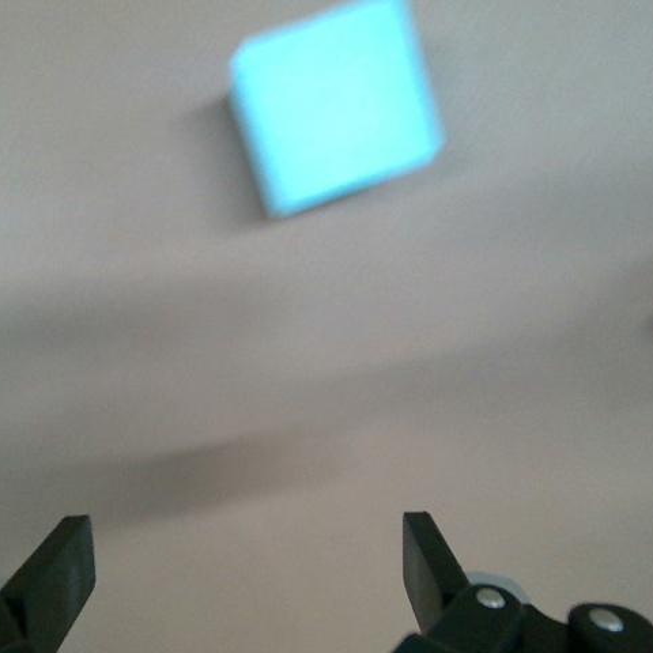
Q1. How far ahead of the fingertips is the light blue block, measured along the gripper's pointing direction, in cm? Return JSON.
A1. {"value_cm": 4.2}

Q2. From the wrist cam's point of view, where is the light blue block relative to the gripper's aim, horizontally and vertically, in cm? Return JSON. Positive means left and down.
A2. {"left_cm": -2.8, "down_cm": -13.9}

